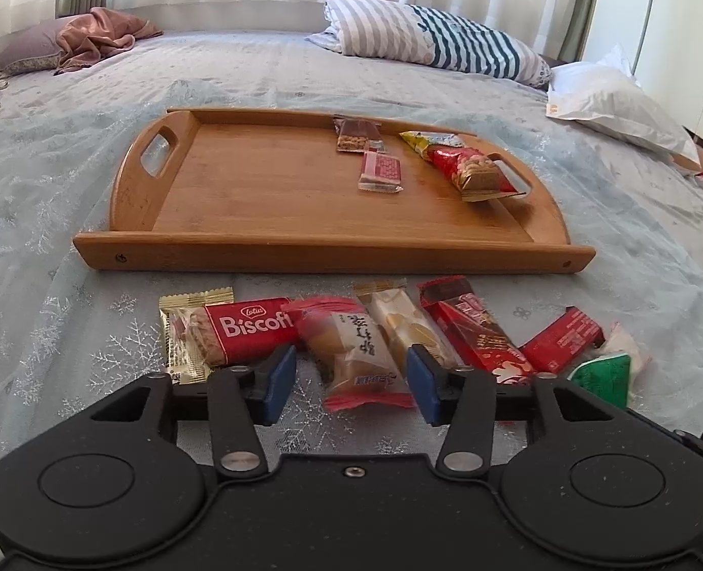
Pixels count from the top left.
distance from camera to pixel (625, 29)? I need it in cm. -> The depth is 99 cm.
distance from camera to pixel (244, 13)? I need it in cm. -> The depth is 123 cm.
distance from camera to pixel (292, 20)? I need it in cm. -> The depth is 129 cm.
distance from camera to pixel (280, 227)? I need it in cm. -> The depth is 25 cm.
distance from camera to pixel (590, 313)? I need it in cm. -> The depth is 24 cm.
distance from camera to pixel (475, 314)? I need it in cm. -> The depth is 20 cm.
